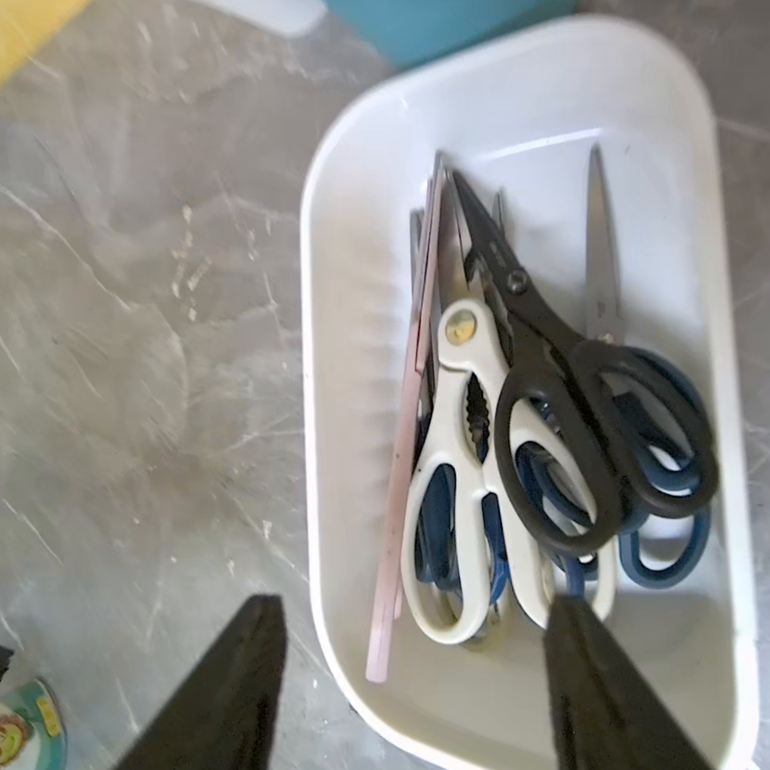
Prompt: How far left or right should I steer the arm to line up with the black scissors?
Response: right by 6.0 cm

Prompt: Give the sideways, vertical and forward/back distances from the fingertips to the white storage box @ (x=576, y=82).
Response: right by 6.4 cm; up by 7.2 cm; forward by 15.3 cm

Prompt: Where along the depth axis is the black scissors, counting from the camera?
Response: approximately 19.9 cm

